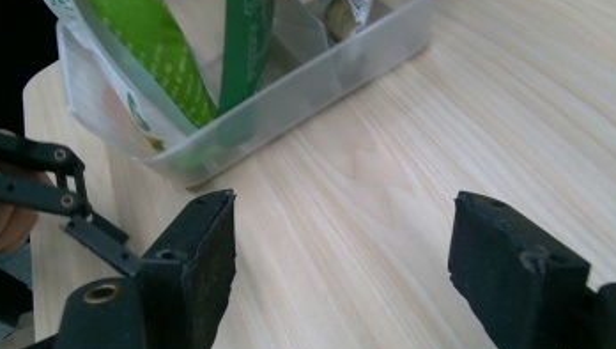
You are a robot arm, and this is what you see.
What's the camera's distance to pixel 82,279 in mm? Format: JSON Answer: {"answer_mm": 266}
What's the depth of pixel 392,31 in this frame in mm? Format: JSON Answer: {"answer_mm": 244}
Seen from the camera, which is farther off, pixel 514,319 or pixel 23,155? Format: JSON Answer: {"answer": "pixel 23,155"}
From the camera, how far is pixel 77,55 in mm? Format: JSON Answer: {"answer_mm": 256}
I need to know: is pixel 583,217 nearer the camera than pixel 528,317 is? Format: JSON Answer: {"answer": false}
